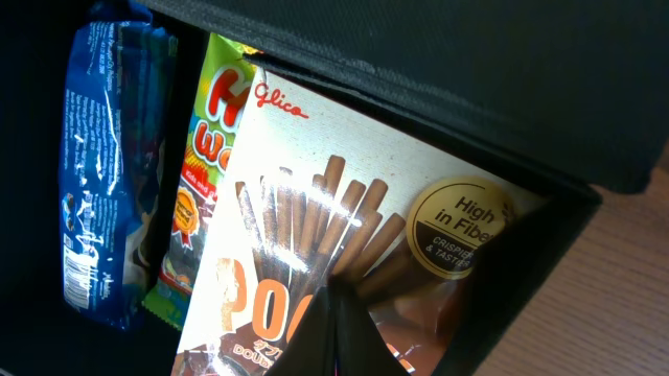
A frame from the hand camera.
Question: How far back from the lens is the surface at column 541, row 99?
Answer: 60 mm.

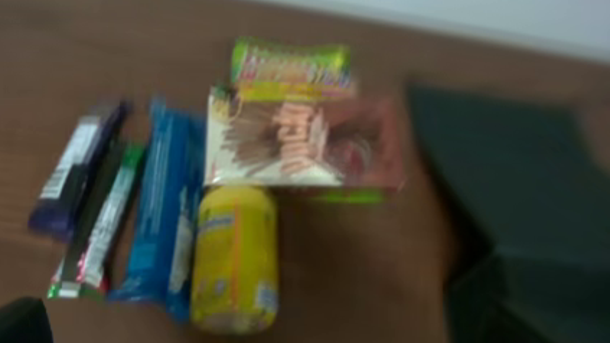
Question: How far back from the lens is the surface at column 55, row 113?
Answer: 394 mm.

